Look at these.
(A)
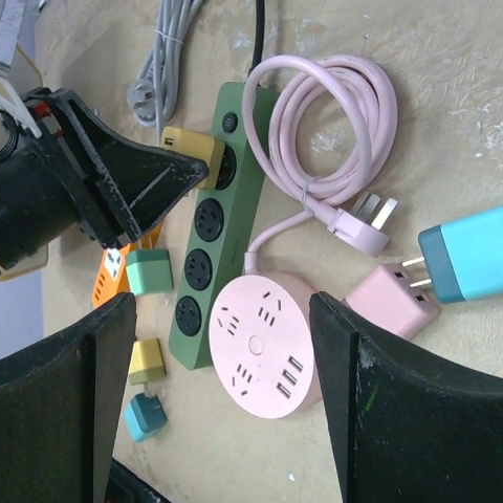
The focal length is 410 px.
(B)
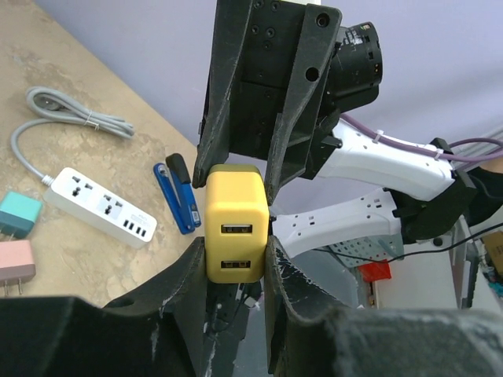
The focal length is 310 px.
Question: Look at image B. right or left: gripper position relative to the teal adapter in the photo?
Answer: Right.

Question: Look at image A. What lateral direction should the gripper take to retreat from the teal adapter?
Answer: Left.

